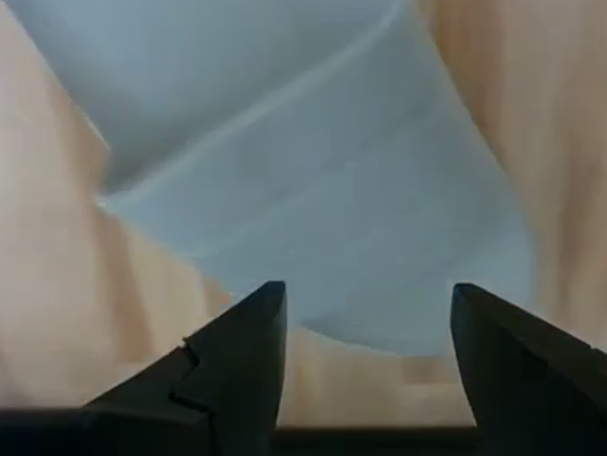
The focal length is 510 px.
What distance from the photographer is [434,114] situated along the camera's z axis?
0.159 m

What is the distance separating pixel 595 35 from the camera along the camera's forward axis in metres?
0.160

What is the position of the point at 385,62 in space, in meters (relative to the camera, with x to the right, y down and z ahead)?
(0.025, -0.049, 0.150)

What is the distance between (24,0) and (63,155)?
0.051 metres

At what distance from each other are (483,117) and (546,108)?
22 millimetres

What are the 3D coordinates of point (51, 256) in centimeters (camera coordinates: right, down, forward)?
(-10.0, 1.1, 20.6)

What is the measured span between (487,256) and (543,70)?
0.069 m

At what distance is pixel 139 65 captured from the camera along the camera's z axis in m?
0.161

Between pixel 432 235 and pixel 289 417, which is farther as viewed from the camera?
pixel 289 417

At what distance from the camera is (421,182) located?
0.169 metres

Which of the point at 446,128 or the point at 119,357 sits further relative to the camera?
the point at 119,357

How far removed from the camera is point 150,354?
232 millimetres

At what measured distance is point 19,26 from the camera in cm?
16.3

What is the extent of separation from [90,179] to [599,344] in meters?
0.227

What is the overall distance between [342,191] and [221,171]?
40mm

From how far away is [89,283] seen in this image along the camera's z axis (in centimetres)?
21.3

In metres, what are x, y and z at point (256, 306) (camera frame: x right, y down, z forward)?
(-0.008, 0.014, 0.091)

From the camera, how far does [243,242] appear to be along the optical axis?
0.572 feet

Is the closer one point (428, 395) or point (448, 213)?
point (448, 213)

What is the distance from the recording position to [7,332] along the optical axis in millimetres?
227
